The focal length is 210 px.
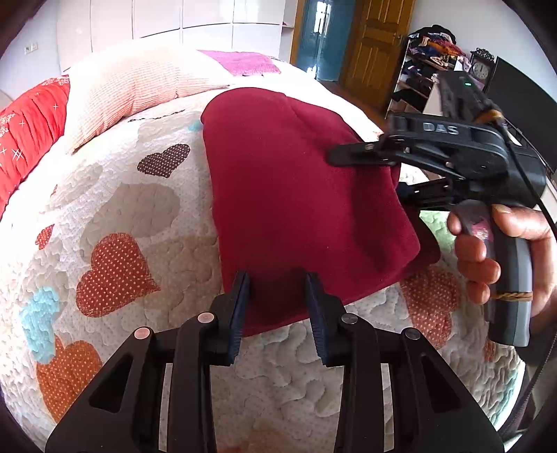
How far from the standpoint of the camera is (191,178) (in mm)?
237

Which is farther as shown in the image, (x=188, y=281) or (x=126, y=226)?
(x=126, y=226)

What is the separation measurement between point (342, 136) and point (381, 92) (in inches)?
98.81

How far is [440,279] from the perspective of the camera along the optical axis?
0.175m

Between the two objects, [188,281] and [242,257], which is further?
[188,281]

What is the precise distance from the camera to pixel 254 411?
105mm

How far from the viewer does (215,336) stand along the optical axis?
7.3 centimetres

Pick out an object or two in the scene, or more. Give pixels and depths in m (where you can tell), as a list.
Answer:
- peach striped pillow [139, 87]: 0.298 m
- heart-patterned quilt [115, 223]: 0.189 m
- cluttered shelf [428, 59]
- wooden door [373, 45]
- dark red fleece garment [296, 195]: 0.151 m
- red blanket [28, 125]

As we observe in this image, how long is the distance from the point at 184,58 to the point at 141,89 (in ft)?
0.385

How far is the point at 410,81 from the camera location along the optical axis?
133.9 centimetres

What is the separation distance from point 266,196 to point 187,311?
0.347 feet

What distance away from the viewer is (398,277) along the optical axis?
161 millimetres

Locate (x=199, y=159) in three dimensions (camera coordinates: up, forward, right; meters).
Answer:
(0.091, 0.260, -0.100)

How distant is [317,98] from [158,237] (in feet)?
1.485

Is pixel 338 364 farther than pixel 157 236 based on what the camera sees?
No

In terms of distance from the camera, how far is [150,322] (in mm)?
135

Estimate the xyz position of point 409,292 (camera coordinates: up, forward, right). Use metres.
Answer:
(-0.060, 0.166, 0.125)

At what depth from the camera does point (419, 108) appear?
1387 millimetres
